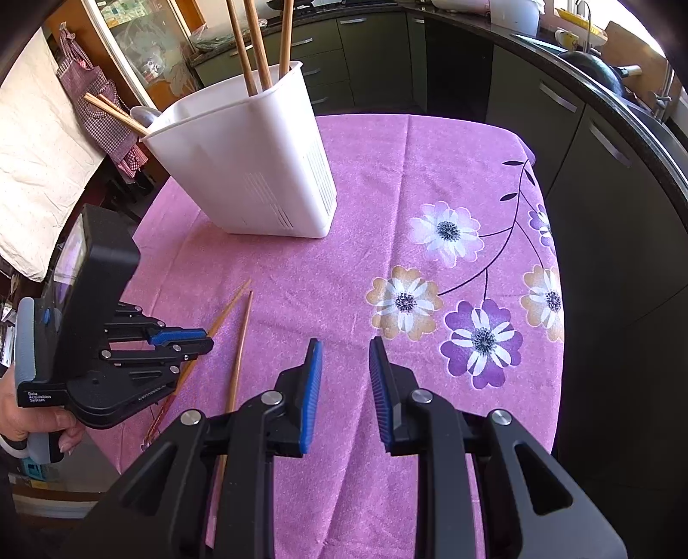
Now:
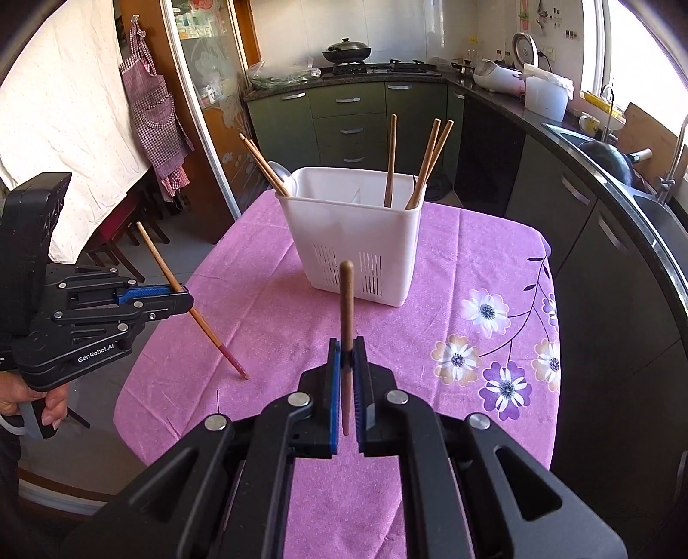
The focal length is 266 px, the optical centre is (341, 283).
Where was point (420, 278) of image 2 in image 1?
[352, 198]
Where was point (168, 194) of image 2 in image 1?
[128, 176]
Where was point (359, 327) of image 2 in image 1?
[274, 271]
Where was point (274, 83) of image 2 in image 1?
[220, 42]
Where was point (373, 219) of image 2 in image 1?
[224, 124]
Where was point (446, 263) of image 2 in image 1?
[387, 175]
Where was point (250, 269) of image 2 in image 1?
[172, 229]
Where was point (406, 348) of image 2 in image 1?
[332, 292]
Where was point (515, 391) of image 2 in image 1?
[497, 344]
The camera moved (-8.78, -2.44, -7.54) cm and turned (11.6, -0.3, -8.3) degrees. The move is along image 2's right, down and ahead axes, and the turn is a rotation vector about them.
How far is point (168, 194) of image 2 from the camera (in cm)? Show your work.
Match in image 1: (128, 176)
Lens distortion: too large to triangulate
Estimated depth: about 111.6 cm
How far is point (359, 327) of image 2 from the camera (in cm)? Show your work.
Match in image 1: (274, 271)
Lens distortion: small
Without the rotation = (274, 271) rotated by (-11.6, 0.3, 8.3) degrees = (273, 315)
Parallax in x = 273 - 359 = -86 px
Pixels from centre = 273 - 341 = -68 px
Depth = (focal length * move right - pixels from centre * move ahead) / parallax = (266 * (-8.78) - (-68) * (-7.54)) / (-86) = (-2335.48 - 512.72) / (-86) = -2848.2 / (-86) = 33.1 cm
